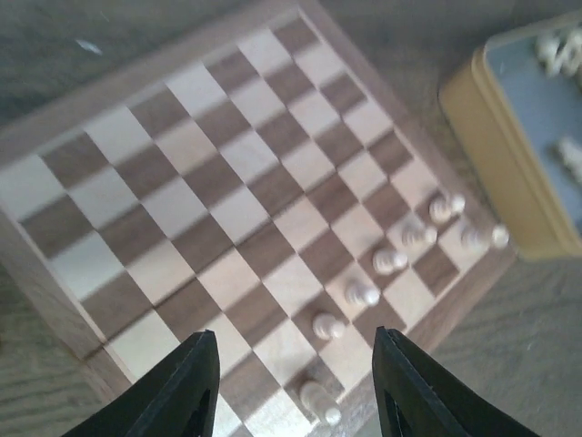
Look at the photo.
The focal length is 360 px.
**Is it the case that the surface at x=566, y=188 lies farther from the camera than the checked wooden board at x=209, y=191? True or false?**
true

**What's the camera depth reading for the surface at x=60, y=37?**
Estimated at 0.261 m.

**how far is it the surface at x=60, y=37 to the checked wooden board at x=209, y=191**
The distance is about 0.167 m.

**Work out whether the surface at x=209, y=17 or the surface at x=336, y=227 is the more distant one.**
That would be the surface at x=209, y=17.

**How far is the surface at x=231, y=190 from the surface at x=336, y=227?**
Estimated: 0.077 m.

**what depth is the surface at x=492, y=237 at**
The camera is 0.246 m from the surface at x=492, y=237.

